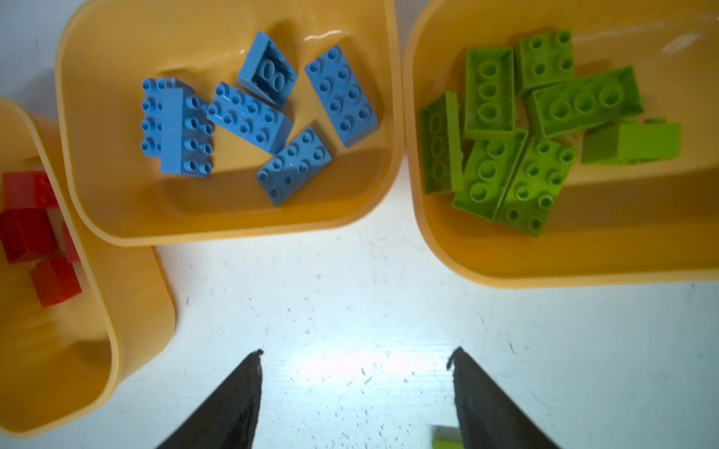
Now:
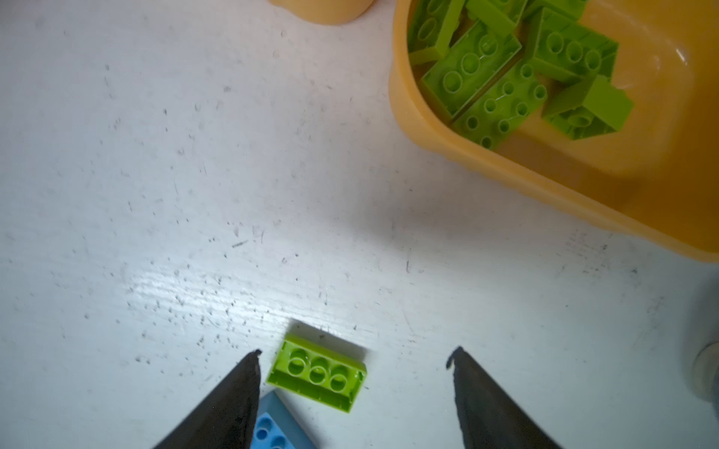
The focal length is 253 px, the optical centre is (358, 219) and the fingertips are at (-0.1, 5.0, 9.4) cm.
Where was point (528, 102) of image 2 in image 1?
[559, 169]
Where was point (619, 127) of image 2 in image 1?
[676, 154]
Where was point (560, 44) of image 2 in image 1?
[565, 107]
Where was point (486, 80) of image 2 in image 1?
[508, 175]
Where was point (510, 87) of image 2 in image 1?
[534, 169]
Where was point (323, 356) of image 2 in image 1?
out of view
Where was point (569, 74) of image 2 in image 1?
[589, 126]
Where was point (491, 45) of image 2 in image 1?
[499, 146]
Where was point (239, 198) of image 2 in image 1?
[355, 347]
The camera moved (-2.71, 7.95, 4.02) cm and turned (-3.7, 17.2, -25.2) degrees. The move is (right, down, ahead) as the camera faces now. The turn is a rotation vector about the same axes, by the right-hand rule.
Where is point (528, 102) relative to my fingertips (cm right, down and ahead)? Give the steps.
Same point in image 1: (559, 169)
Lens distortion: small
Corrected for the turn = (559, 169) rotated by (3.7, -17.2, 25.2) degrees = (463, 223)
Parallax in y = 223 − 102 = 121 px
Pixels from centre = 223 − 219 = 4 px
Depth = (focal length × move down − pixels from centre × move ahead) ÷ parallax = (253 × 7.95 − 4 × 4.02) ÷ 121 = (2011.35 − 16.08) ÷ 121 = 1995.27 ÷ 121 = 16.5 cm
Right of the camera ≈ 11.1 cm
Down from the camera ≈ -7.1 cm
From the fingertips = (right, down, depth) − fingertips = (11.1, -7.1, 16.5) − (-0.1, 5.0, 9.4) = (11.2, -12.1, 7.1) cm
Between the fingers? no
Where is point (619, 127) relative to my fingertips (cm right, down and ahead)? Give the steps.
Same point in image 1: (676, 154)
Lens distortion: small
Corrected for the turn = (676, 154) rotated by (3.7, -17.2, 25.2) degrees = (533, 249)
Parallax in y = 249 − 127 = 122 px
Pixels from centre = 249 − 219 = 30 px
Depth = (focal length × move down − pixels from centre × move ahead) ÷ parallax = (253 × 7.95 − 30 × 4.02) ÷ 122 = (2011.35 − 120.6) ÷ 122 = 1890.75 ÷ 122 = 15.5 cm
Right of the camera ≈ 16.0 cm
Down from the camera ≈ -5.3 cm
From the fingertips = (right, down, depth) − fingertips = (16.0, -5.3, 15.5) − (-0.1, 5.0, 9.4) = (16.1, -10.3, 6.1) cm
Between the fingers? no
